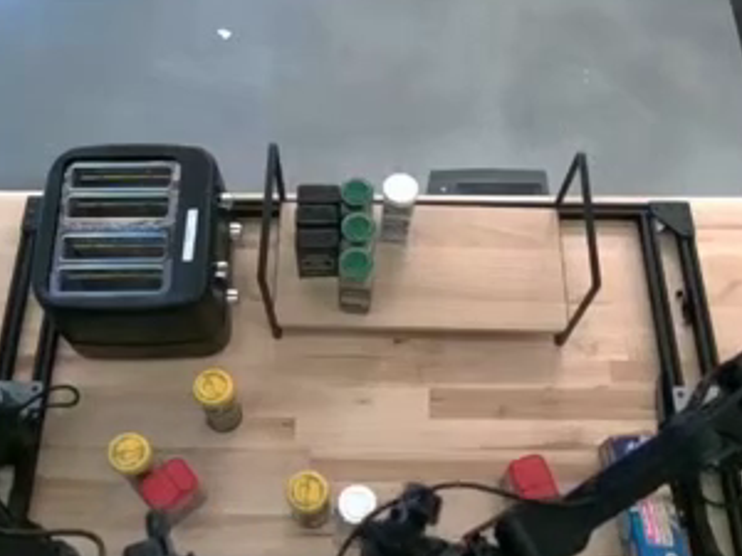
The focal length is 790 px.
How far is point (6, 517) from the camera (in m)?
0.688
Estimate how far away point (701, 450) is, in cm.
65.5
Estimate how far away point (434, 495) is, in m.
0.895
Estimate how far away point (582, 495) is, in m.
0.717
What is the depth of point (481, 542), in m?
0.758
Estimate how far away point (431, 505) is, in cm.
88.9
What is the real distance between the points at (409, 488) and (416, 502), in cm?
1.9
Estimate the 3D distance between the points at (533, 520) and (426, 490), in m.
0.168
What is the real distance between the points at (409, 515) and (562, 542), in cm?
20.0
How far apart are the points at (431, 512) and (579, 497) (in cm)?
21.2
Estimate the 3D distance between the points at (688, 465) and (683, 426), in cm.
3.3
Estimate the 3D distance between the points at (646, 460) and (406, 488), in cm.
28.6
